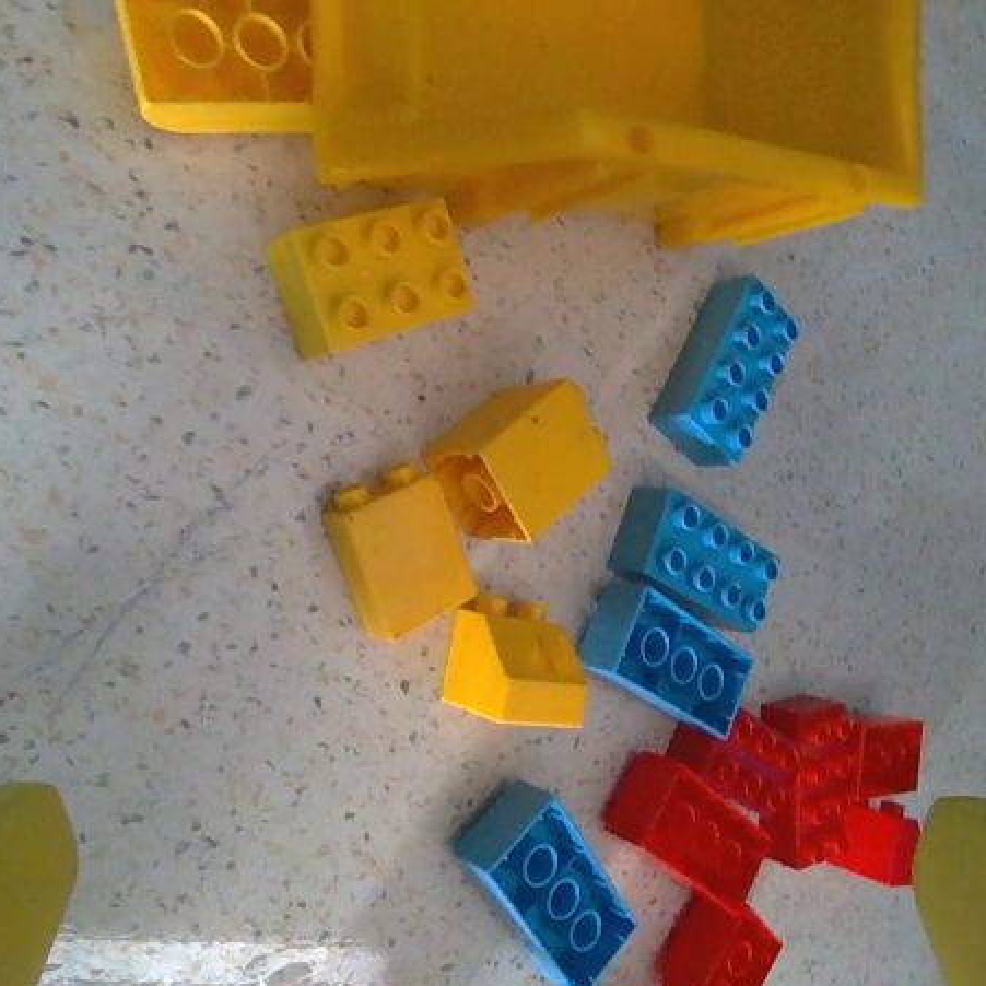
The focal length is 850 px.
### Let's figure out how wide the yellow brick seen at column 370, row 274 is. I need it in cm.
It's about 3.1 cm across.

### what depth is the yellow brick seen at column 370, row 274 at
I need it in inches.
Looks like 8.7 in.

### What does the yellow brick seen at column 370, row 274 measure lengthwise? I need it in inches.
Looks like 2.0 in.

